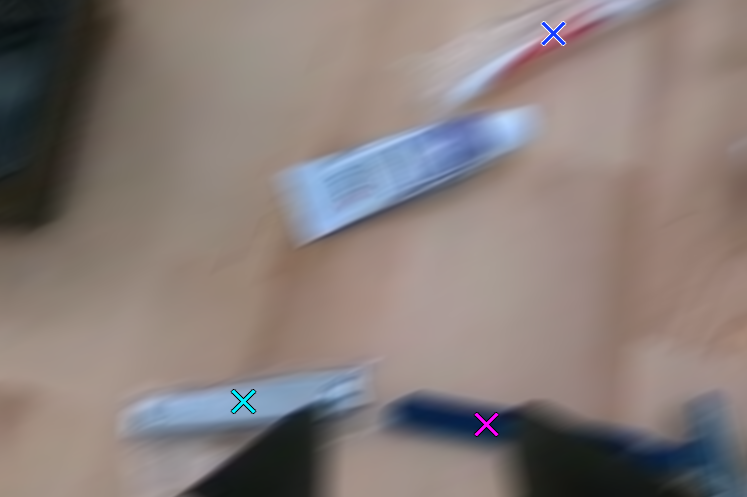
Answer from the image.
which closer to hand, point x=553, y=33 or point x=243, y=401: point x=243, y=401
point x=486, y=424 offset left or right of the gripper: 3.1 centimeters to the right
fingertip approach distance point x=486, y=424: 9.6 centimeters
